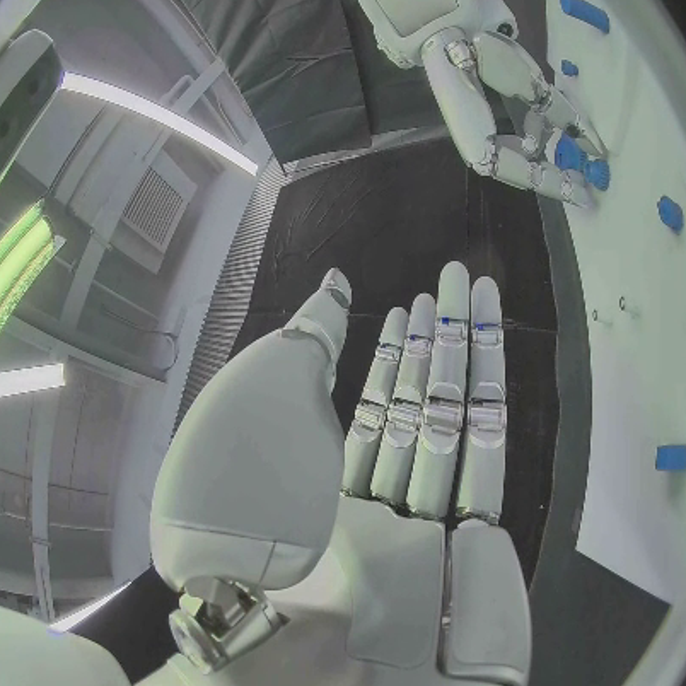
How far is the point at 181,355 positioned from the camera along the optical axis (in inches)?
55.11

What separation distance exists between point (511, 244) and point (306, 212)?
978 millimetres

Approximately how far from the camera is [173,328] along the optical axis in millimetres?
1486

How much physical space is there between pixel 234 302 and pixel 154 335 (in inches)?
34.51

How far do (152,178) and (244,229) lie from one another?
2.702 ft

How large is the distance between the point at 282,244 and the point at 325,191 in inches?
12.86

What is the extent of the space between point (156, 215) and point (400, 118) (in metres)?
1.76

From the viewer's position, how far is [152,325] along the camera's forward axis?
1.46 metres

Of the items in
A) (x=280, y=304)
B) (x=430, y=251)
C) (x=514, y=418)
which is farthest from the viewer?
(x=280, y=304)

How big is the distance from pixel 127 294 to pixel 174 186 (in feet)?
2.58

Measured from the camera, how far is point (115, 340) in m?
1.20

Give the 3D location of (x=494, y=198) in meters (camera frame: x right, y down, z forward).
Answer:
(0.526, -0.402, 0.663)

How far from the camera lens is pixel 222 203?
1.77 meters

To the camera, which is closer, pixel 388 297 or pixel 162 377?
pixel 388 297

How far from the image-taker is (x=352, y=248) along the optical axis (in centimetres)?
92.2

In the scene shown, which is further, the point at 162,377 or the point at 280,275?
the point at 162,377

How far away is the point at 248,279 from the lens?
1.29 m

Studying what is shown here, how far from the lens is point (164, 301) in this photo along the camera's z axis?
149.4 centimetres

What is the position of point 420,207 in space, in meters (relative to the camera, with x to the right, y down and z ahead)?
(0.298, -0.412, 0.809)

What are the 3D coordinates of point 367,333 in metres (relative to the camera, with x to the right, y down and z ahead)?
(0.081, -0.025, 0.761)

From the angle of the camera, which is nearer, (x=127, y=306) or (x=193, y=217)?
(x=127, y=306)

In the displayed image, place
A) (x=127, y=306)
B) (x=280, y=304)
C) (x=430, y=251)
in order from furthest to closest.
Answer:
(x=127, y=306) → (x=280, y=304) → (x=430, y=251)

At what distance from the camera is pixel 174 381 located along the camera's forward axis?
1355mm
